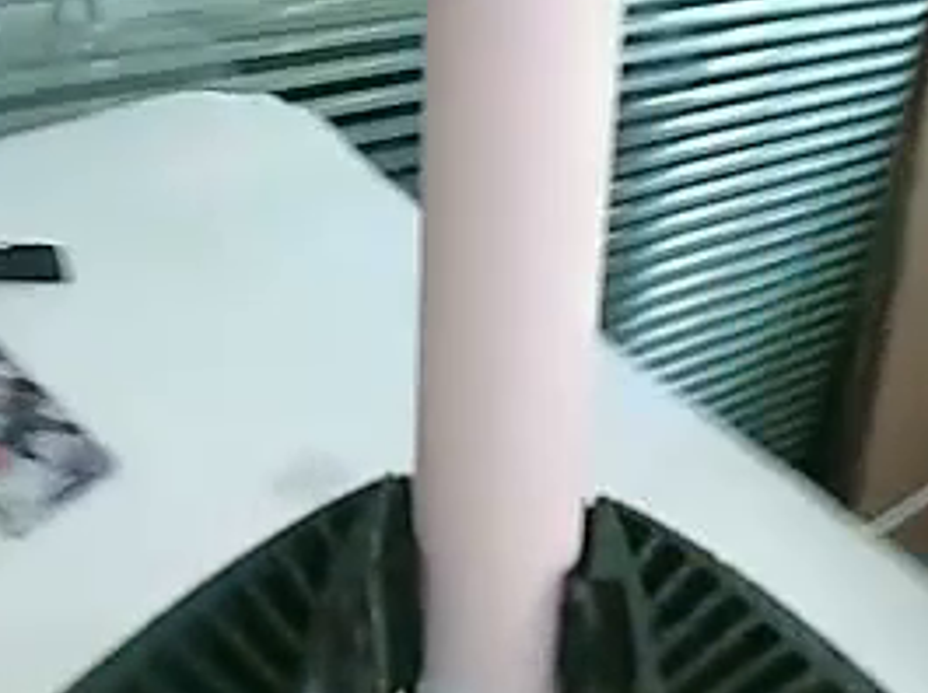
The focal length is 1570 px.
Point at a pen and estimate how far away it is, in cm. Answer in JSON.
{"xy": [513, 64], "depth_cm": 10.9}
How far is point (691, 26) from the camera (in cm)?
117.2
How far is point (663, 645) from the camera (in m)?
0.111
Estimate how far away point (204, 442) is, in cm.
61.0
